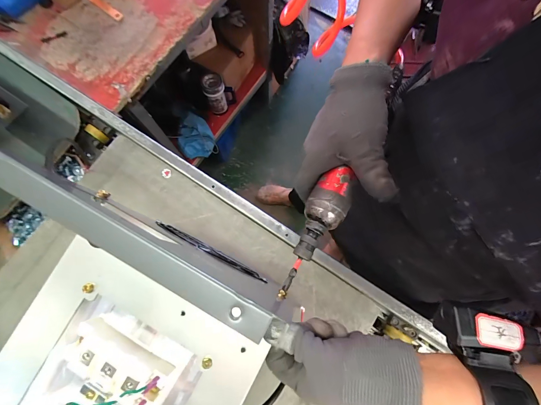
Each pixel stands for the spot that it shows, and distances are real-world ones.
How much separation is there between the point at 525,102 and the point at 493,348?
18.7 centimetres

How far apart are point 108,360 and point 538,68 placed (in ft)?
1.208

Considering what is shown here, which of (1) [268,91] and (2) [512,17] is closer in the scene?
(2) [512,17]

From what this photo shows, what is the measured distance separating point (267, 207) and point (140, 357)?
109.2 centimetres

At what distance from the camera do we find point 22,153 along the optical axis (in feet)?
1.756

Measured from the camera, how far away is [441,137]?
0.697ft

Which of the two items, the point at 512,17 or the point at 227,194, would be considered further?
the point at 227,194

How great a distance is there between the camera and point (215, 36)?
3.439 feet

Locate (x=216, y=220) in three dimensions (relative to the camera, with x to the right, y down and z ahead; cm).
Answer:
(-10.2, 3.3, 50.5)

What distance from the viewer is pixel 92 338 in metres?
0.240

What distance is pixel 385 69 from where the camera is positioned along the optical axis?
9.24 inches

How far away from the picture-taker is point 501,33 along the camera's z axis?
0.169 meters

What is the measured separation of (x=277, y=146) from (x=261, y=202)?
1.138ft

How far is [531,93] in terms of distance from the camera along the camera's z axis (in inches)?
6.18

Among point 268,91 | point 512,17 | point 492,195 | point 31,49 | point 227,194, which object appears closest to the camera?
point 512,17

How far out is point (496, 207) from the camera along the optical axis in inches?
7.55

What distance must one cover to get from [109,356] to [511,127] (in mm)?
350

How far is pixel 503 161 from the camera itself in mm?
181

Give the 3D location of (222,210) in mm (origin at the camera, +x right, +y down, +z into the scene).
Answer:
(-91, 15, 510)

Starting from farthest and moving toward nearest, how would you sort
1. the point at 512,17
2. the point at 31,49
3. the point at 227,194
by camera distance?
the point at 31,49
the point at 227,194
the point at 512,17

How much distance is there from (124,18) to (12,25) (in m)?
0.243

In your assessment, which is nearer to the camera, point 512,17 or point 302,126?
point 512,17

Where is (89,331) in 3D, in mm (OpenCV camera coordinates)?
(-163, 117, 243)
